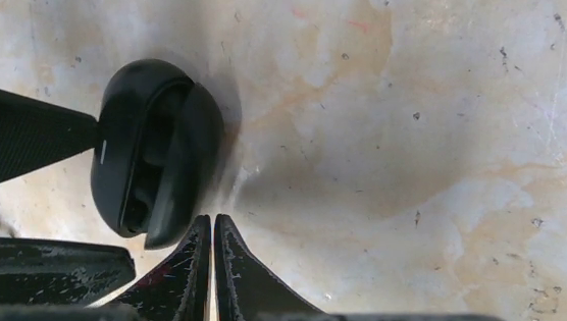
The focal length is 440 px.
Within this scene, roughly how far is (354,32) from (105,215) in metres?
0.099

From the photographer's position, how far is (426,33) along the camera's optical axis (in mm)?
111

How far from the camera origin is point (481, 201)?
11.9cm

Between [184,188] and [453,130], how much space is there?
7.7 centimetres

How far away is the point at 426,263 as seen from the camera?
131mm

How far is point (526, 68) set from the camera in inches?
4.14

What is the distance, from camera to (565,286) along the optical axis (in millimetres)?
117

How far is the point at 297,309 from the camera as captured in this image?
0.250 ft

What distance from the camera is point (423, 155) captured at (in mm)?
121

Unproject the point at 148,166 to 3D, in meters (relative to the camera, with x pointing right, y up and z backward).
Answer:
(-0.044, -0.002, -0.138)

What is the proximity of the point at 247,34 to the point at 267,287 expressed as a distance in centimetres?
7.7

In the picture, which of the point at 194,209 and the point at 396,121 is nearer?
the point at 396,121

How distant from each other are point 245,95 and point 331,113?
0.028 m

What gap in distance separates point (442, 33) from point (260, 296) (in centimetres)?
7.4

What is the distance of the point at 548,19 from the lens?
0.100 metres

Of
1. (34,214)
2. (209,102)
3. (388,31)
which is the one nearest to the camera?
(388,31)

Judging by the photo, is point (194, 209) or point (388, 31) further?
point (194, 209)

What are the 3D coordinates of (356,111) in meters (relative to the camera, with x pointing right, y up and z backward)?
(0.019, 0.013, -0.125)

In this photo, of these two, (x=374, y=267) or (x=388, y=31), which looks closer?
(x=388, y=31)

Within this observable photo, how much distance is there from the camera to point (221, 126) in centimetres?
14.1

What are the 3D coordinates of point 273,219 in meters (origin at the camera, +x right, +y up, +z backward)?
(-0.004, -0.020, -0.150)

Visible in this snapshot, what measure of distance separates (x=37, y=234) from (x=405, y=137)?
7.87 inches

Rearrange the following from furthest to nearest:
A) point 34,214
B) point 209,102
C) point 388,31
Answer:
point 34,214 → point 209,102 → point 388,31
